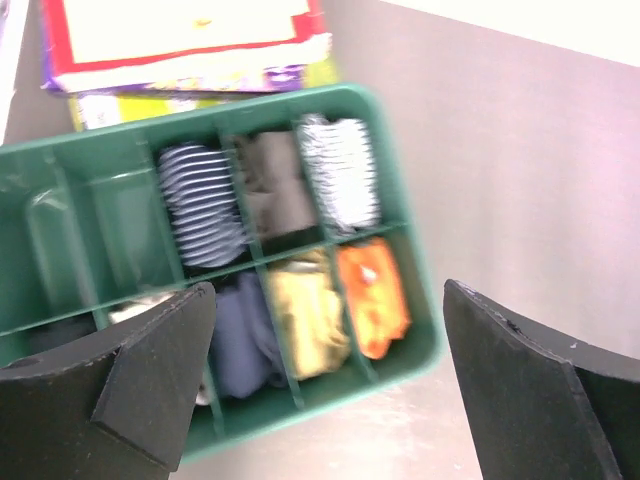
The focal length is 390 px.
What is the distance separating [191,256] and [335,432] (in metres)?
0.22

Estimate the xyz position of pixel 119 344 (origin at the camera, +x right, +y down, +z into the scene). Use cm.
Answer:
(-4.6, 2.3, 8.7)

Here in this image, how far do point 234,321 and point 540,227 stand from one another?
1.140 ft

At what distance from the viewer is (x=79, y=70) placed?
28.5 centimetres

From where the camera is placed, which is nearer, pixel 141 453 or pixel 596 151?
pixel 141 453

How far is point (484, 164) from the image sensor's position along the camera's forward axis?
42.8 cm

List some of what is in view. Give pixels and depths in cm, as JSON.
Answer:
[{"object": "green tray", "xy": [100, 230], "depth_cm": 33.3}]

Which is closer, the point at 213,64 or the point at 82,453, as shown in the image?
the point at 82,453

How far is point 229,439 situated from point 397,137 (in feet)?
1.04

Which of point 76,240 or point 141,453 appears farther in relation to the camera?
point 76,240

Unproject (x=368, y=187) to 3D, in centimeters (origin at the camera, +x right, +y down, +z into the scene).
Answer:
(3.7, -4.6, 33.7)

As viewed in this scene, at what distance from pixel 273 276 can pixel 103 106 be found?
0.647ft

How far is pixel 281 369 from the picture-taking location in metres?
0.31

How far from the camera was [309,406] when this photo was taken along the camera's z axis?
28.9 centimetres

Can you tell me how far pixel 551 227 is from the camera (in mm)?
439

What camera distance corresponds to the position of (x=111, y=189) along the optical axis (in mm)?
340

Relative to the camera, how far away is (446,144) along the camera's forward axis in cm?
42.1

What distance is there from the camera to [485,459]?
0.355 ft
